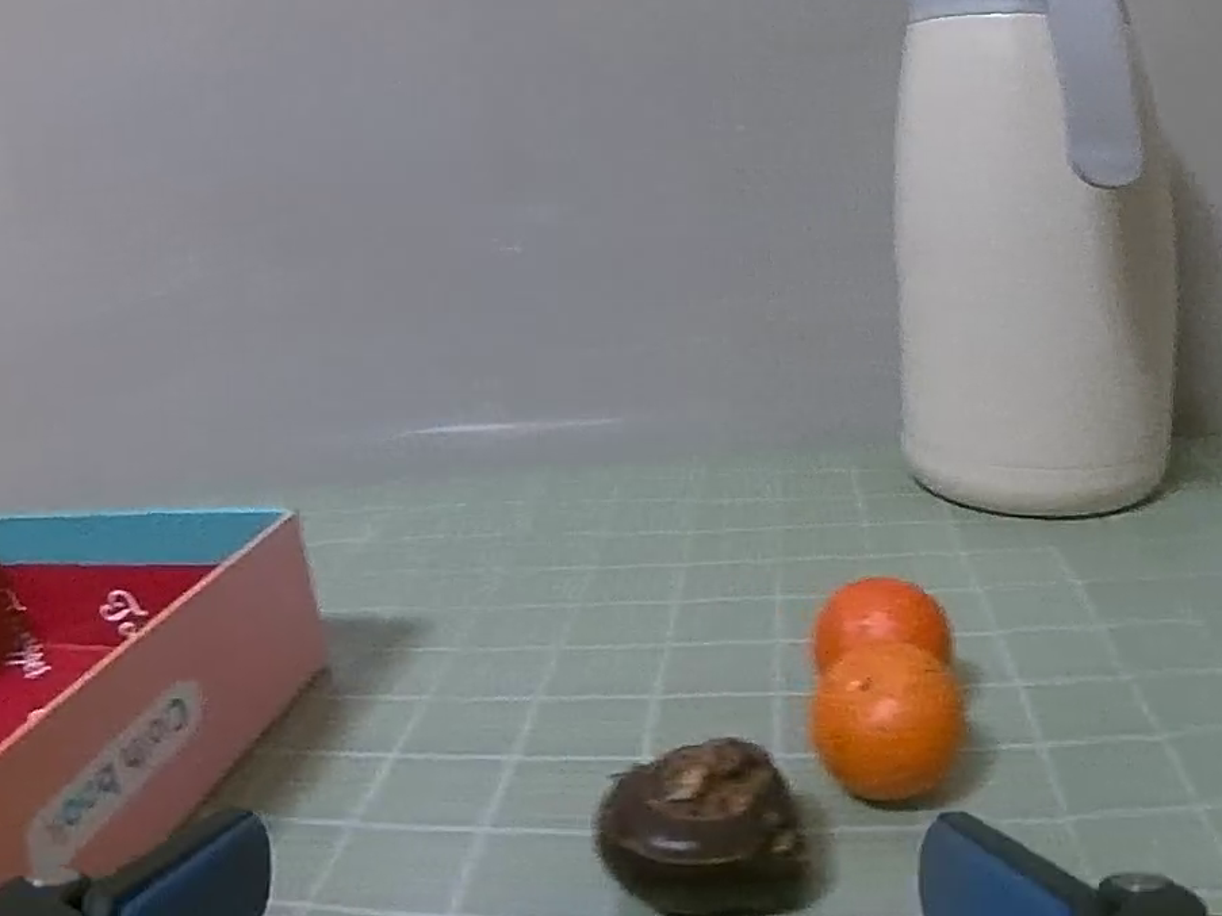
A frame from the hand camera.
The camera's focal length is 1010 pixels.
how wide the orange at column 889, row 704 is? Reply in plain English.
Answer: Around 39 mm across.
Please determine how far apart the orange at column 889, row 704 and the box at column 115, row 679 are. Reply in plain English.
Answer: About 196 mm apart.
what is distance of the box at column 115, row 679 to the camera
Reply in plain English.
Answer: It's roughly 241 mm from the lens.
